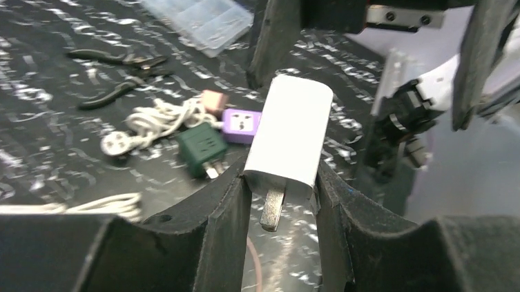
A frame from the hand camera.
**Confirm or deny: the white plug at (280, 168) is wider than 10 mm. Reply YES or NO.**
YES

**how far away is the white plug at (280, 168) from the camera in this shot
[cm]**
~10.5 cm

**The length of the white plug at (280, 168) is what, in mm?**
~60 mm

